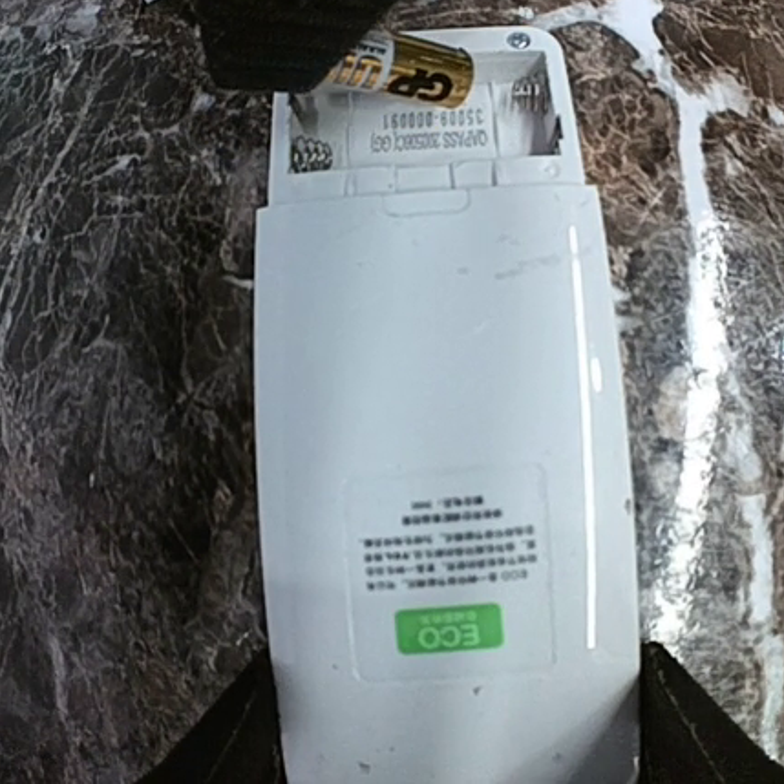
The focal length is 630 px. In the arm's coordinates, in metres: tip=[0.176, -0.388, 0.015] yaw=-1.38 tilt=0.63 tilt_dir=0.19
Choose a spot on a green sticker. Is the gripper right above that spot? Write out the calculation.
Green sticker: at (434, 629)
Where the gripper would land: (463, 679)
Offset right in the image ≈ -0.005 m
Offset up in the image ≈ 0.012 m
Image right, in the arm's axes = (cos(yaw), sin(yaw)) = (cos(-1.38), sin(-1.38)) = (0.190, -0.982)
Image up, in the arm's axes = (-sin(yaw), cos(yaw)) = (0.982, 0.190)
Move = offset right * image right + offset up * image up = -0.005 * (0.190, -0.982) + 0.012 * (0.982, 0.190) = (0.011, 0.007) m
Goal = tip + move = (0.176, -0.388) + (0.011, 0.007) = (0.187, -0.381) m
Length of the move = sqrt(0.011^2 + 0.007^2) = 0.013 m
Lined up (within 0.02 m)? 0.013 < 0.02, so yes
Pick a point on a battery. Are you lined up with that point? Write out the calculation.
Battery: at (404, 66)
Where the gripper would land: (463, 679)
Offset right in the image ≈ -0.007 m
Offset up in the image ≈ 0.093 m
Image right, in the arm's axes = (cos(yaw), sin(yaw)) = (cos(-1.38), sin(-1.38)) = (0.190, -0.982)
Image up, in the arm's axes = (-sin(yaw), cos(yaw)) = (0.982, 0.190)
Move = offset right * image right + offset up * image up = -0.007 * (0.190, -0.982) + 0.093 * (0.982, 0.190) = (0.090, 0.025) m
Goal = tip + move = (0.176, -0.388) + (0.090, 0.025) = (0.266, -0.363) m
Length of the move = sqrt(0.090^2 + 0.025^2) = 0.093 m
Lined up (within 0.02 m)? 0.093 >= 0.02, so no
